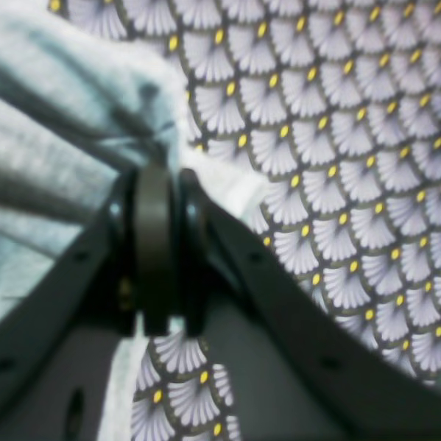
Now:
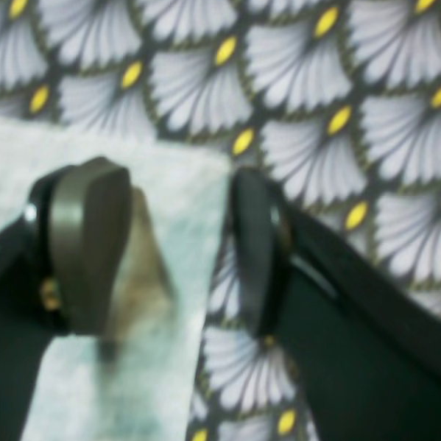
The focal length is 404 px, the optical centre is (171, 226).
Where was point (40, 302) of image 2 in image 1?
on the gripper
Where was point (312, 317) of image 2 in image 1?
on the gripper
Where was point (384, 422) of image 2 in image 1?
on the gripper
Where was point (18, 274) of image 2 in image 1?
on the gripper
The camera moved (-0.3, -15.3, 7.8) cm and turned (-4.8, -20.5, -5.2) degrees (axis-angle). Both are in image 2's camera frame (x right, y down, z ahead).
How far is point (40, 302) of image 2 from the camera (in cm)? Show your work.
In image 1: it moves with the camera, so can't triangulate
Depth by eye ≈ 8.8 cm
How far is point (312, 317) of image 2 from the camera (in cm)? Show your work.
In image 1: it moves with the camera, so can't triangulate
Depth by eye ≈ 7.9 cm
